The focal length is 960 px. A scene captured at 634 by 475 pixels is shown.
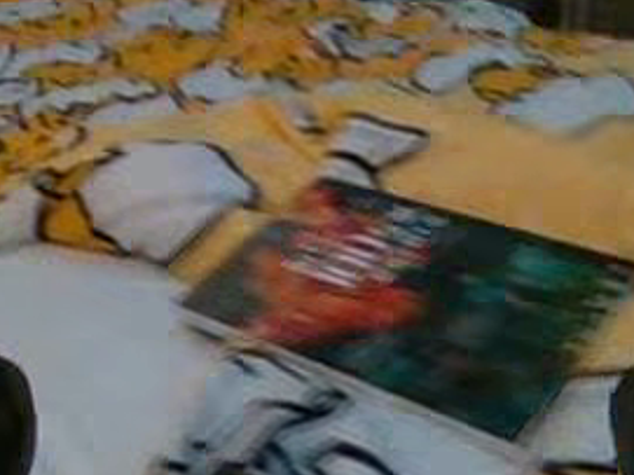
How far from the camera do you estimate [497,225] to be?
51.7 centimetres

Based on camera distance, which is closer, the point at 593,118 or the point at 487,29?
the point at 593,118

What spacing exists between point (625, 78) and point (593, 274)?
15.18 inches

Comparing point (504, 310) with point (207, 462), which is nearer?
point (207, 462)

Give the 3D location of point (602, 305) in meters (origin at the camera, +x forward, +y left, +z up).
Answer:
(0.457, -0.133, -0.033)

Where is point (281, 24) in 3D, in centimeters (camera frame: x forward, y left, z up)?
(104.0, 4.0, 22.7)

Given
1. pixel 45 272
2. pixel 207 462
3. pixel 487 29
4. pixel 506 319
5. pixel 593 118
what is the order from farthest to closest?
pixel 487 29
pixel 593 118
pixel 45 272
pixel 506 319
pixel 207 462

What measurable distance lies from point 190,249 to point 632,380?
469 mm

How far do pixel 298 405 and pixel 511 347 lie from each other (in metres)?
0.108

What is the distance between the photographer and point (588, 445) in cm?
38.0

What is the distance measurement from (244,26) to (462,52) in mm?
268

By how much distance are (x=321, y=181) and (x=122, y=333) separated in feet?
0.494

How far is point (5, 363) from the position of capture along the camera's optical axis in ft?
0.309

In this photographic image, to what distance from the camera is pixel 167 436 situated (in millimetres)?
423

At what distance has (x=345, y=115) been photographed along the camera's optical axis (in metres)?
0.626

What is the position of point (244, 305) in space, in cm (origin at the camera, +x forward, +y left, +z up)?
(48.4, 3.8, -3.5)

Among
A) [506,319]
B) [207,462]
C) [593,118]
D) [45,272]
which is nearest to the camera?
[207,462]

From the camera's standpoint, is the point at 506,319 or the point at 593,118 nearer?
the point at 506,319

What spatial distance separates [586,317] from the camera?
1.482ft

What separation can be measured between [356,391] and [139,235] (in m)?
0.208

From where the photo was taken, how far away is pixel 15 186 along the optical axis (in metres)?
0.635

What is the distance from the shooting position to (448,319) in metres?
0.460

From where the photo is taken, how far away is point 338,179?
571 mm
